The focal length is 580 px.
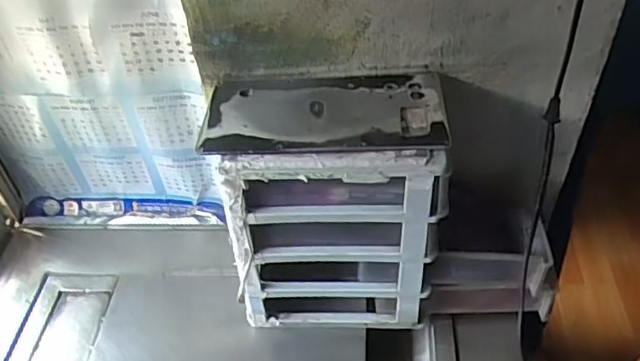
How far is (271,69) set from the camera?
632 millimetres

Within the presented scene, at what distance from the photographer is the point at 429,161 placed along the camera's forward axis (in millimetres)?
531

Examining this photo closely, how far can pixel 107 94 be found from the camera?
2.262 feet

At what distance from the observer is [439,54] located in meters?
0.610

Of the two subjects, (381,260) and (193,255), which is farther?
(193,255)

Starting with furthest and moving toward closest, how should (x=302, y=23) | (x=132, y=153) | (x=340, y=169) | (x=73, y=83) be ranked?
1. (x=132, y=153)
2. (x=73, y=83)
3. (x=302, y=23)
4. (x=340, y=169)

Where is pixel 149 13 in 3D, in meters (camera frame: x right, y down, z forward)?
(-0.184, -0.180, 0.626)

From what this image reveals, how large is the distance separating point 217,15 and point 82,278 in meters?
0.399

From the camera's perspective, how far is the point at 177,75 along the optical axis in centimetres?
67.4

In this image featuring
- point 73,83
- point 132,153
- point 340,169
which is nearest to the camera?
point 340,169

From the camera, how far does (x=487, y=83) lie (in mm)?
630

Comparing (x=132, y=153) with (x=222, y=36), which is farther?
(x=132, y=153)

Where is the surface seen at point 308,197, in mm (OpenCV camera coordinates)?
(-11, 16, 566)

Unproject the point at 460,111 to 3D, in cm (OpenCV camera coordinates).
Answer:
(15.6, -7.7, 65.1)

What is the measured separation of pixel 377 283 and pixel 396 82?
0.723 ft

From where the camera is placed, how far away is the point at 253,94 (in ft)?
2.031

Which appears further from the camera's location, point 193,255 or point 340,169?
point 193,255

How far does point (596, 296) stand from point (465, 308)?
848 millimetres

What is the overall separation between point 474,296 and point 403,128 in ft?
0.753

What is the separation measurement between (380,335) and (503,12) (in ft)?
1.287

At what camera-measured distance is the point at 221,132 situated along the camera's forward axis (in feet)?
1.864

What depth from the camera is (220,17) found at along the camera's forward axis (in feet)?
1.938

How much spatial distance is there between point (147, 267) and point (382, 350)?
32.5 cm
